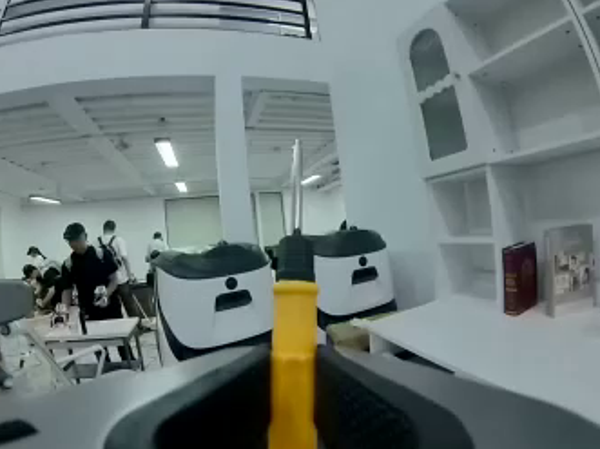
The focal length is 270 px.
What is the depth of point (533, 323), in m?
0.637
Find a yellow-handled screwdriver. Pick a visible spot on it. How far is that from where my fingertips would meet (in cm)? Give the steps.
Where the fingertips would meet: at (277, 339), depth: about 10.7 cm
Yellow-handled screwdriver: at (292, 382), depth: about 10.0 cm
Ahead = object depth - fingertip depth = 10.0 - 10.7 = -0.7 cm
Right of the fingertips: about 0.6 cm
Down from the fingertips: about 1.6 cm
Distance = sqrt(ahead^2 + right^2 + down^2) = sqrt((-0.7)^2 + 0.6^2 + 1.6^2) = 1.8 cm
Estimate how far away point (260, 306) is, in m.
1.197
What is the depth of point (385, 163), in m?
1.677
